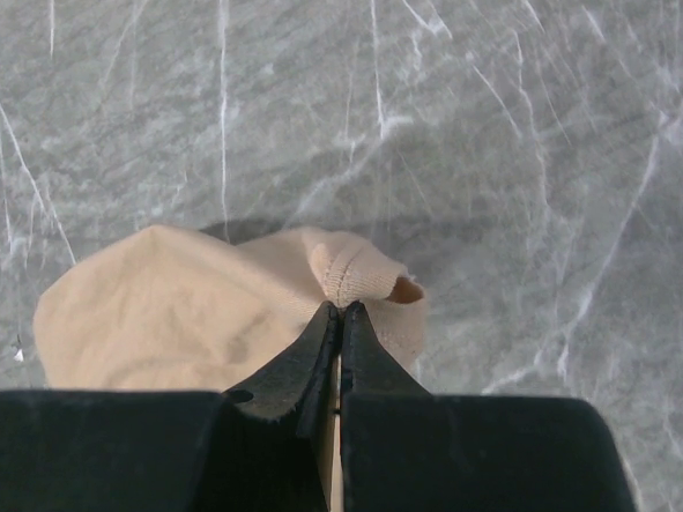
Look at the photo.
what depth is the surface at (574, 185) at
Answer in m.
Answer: approx. 0.286 meters
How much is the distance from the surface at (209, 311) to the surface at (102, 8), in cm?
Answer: approx. 25.5 centimeters
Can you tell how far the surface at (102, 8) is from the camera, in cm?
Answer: approx. 35.6 centimeters
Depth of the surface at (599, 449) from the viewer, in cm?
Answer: approx. 3.1 centimeters
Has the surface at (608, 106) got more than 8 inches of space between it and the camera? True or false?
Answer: true
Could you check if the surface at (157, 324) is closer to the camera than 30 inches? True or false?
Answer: true
